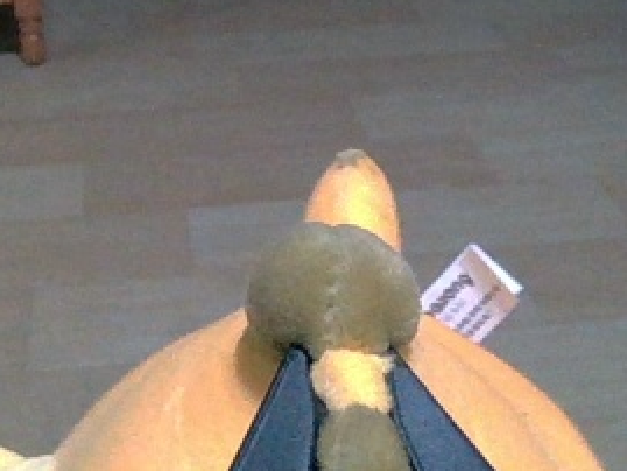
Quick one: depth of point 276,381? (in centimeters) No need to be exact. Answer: ~10 cm
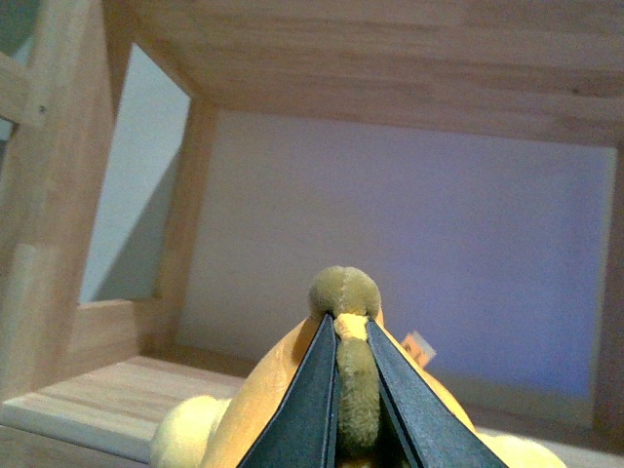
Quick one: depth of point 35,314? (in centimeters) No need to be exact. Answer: ~33 cm
